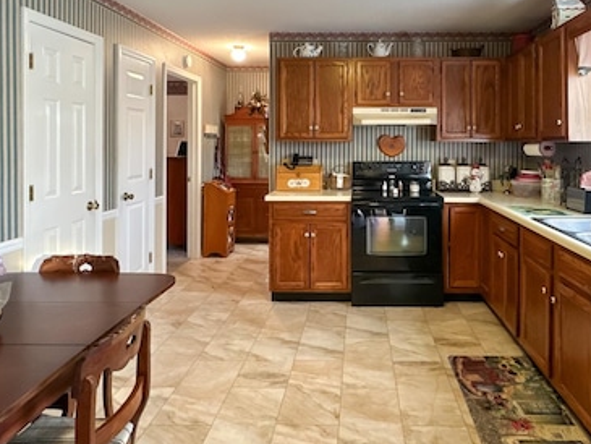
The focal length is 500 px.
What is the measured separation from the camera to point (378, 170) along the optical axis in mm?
4442

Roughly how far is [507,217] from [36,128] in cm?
303

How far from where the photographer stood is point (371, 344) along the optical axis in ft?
10.9

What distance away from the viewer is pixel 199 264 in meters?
5.63

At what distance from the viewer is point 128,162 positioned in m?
4.09

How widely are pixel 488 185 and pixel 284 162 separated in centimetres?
193

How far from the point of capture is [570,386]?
2333 mm

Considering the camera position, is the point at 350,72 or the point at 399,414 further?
the point at 350,72

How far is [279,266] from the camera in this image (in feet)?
13.8

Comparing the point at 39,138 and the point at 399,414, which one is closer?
the point at 399,414

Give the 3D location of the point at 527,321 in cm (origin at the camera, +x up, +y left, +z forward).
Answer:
(-59, -140, 295)

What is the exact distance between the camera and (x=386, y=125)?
457 cm

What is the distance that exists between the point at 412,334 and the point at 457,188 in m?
1.66

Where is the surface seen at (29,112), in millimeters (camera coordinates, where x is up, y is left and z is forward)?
(642, 1529, 2958)

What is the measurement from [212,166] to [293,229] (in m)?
2.66

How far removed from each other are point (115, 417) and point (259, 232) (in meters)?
5.41

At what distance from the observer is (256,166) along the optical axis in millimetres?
6714

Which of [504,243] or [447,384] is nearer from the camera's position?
[447,384]

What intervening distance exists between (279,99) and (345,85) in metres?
0.61

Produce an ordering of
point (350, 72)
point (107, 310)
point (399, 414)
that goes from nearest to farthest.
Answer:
point (107, 310), point (399, 414), point (350, 72)

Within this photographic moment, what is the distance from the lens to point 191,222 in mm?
5927

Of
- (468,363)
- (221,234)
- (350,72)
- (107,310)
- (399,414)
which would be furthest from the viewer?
(221,234)

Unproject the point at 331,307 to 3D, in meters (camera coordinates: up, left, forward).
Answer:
(-0.68, -0.30, 4.12)
